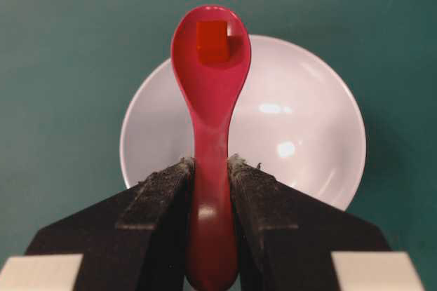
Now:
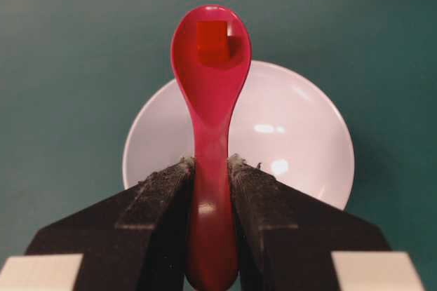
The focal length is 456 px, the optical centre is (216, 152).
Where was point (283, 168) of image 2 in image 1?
[289, 151]
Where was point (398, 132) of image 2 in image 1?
[413, 114]
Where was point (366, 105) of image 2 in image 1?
[379, 85]
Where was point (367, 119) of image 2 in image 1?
[380, 100]
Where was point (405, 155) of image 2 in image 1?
[419, 139]
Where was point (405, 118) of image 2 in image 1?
[420, 100]
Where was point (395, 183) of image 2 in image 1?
[408, 169]
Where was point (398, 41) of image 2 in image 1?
[415, 17]
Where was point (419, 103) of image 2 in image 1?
[436, 84]
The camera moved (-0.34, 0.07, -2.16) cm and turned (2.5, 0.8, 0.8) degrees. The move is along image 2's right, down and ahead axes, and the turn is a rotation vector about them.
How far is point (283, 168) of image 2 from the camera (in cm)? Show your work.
Same point in image 1: (289, 151)
Lens distortion: small
Corrected for the turn = (289, 151) rotated by (-2.5, -0.8, -0.8) degrees = (283, 170)
Disparity in y = 170 - 168 = 2 px, too small to triangulate
Depth ≈ 35.7 cm
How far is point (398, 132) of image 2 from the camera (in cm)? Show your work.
Same point in image 1: (413, 114)
Lens distortion: small
Corrected for the turn = (413, 114) rotated by (-2.5, -0.8, -0.8) degrees = (405, 131)
Disparity in x = 405 - 398 = 7 px, too small to triangulate
Depth ≈ 37.7 cm
